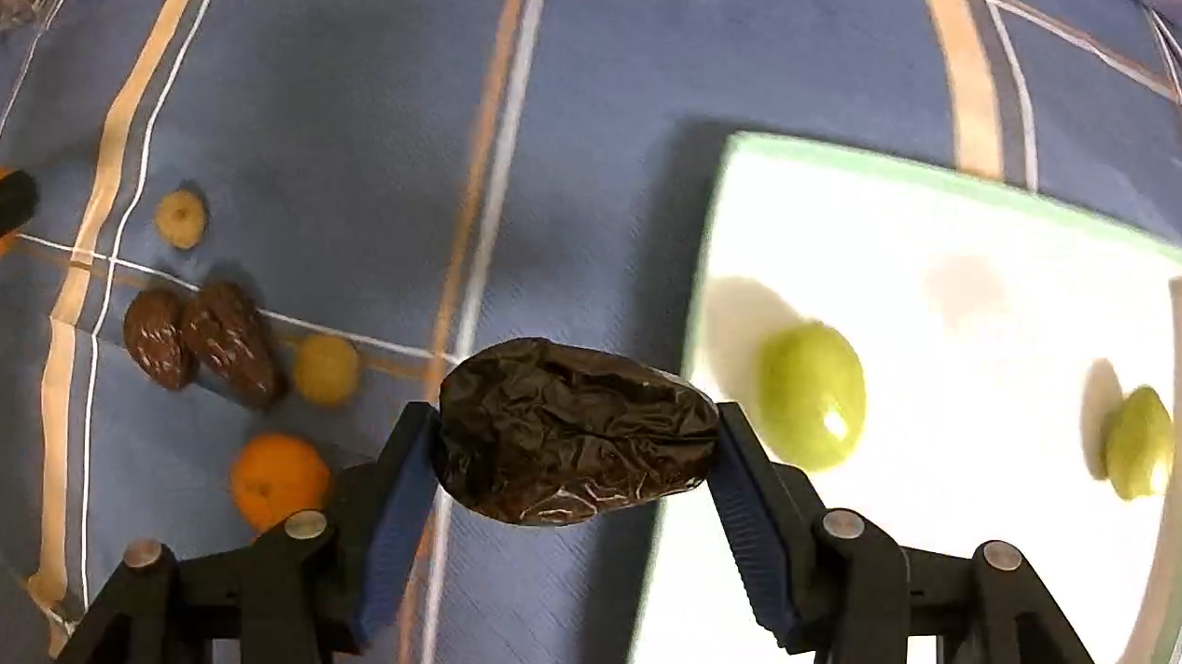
How long is the dark wrinkled fruit at x=551, y=433 at its longest point (inches)?

2.0 inches

Can you see whether the dark wrinkled date at x=152, y=319 or the dark wrinkled fruit at x=551, y=433 is farther from the camera?

the dark wrinkled date

